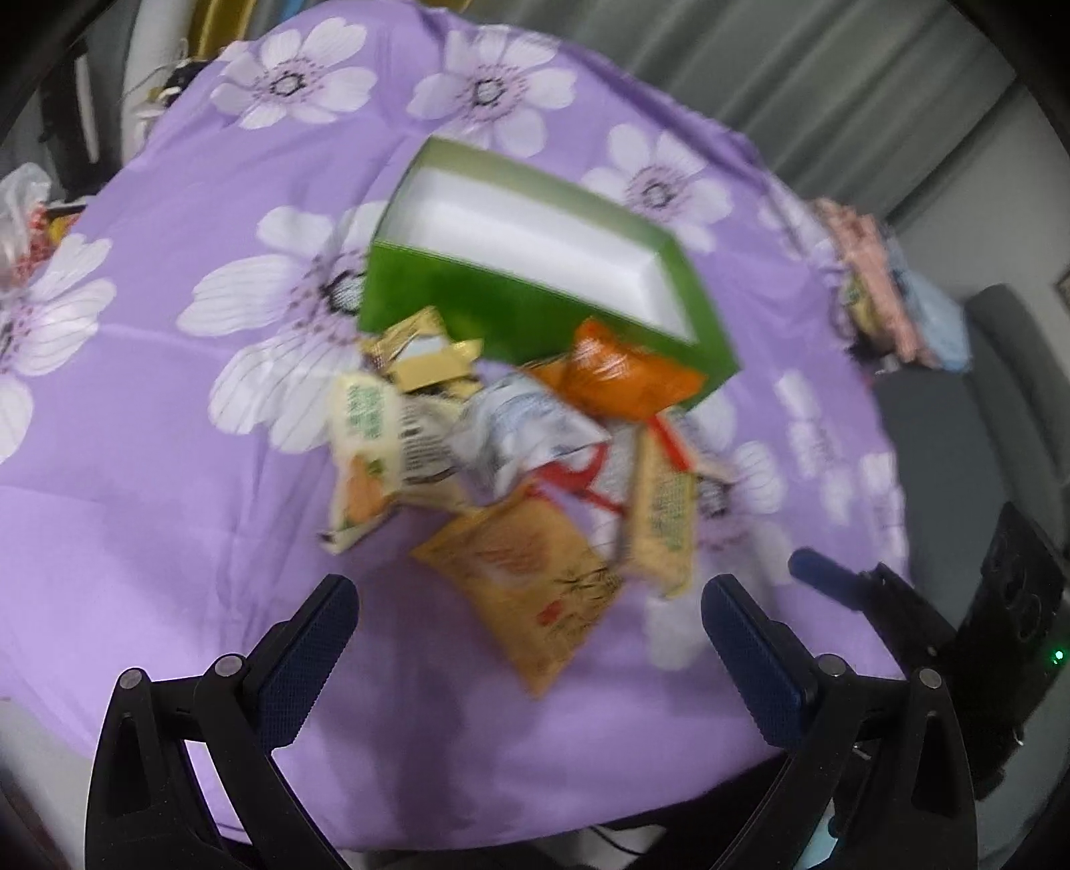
**Question:** How far should the jaws open to grab the tan packet?
**Answer:** 80 mm

**Question:** Need depth of the orange bag from the camera.
**Answer:** 213 mm

**Question:** I need the actual distance from the green box at (536, 295) to the tan packet at (536, 576), not the on-screen one.
**Answer:** 150 mm

